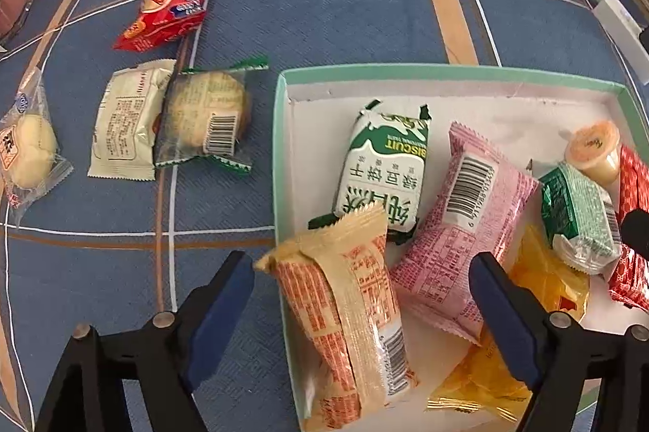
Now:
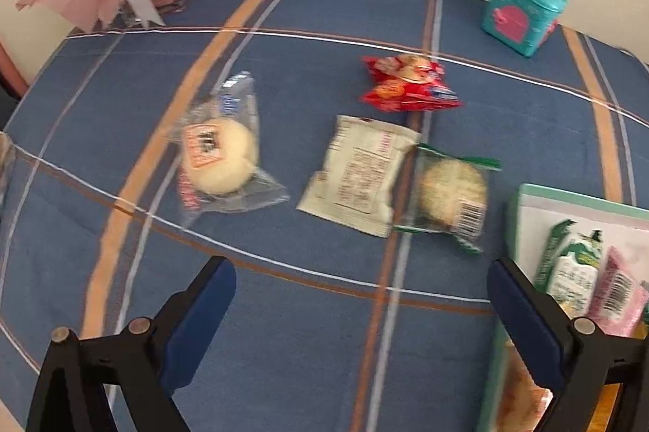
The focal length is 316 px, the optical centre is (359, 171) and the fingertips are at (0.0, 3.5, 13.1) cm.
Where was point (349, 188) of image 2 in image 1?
[113, 139]
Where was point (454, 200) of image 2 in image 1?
[205, 117]
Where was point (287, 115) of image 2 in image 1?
[82, 90]
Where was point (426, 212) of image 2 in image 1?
[177, 140]
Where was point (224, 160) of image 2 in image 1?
[19, 153]
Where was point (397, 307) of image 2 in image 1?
[174, 253]
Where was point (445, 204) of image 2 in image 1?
[194, 124]
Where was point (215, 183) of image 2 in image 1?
[19, 176]
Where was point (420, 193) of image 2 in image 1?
[171, 121]
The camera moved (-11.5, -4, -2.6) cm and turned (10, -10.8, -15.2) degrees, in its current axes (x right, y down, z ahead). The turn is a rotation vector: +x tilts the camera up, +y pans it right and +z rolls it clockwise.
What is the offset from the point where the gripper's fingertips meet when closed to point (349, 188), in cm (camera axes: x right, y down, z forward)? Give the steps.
In image 1: (113, 139)
Lens distortion: too large to triangulate
Depth ≈ 21.8 cm
Right of the camera = (x - centre x) · depth / focal length = (349 - 359) · 21.8 / 316 = -0.7 cm
Down from the camera = (y - centre y) · depth / focal length = (188 - 171) · 21.8 / 316 = 1.2 cm
From the fingertips = (right, down, depth) - fingertips = (-0.7, 1.2, 21.8) - (0.0, 3.5, 13.1) = (-0.7, -2.3, 8.7) cm
Between the fingers? no
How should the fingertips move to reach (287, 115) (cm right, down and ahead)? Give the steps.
In image 1: (82, 90)
Lens distortion: too large to triangulate
Depth ≈ 26.3 cm
Right of the camera ≈ -6.1 cm
Down from the camera ≈ -4.8 cm
From the fingertips = (right, down, depth) - fingertips = (-6.1, -4.8, 26.3) - (0.0, 3.5, 13.1) = (-6.1, -8.3, 13.2) cm
Between the fingers? no
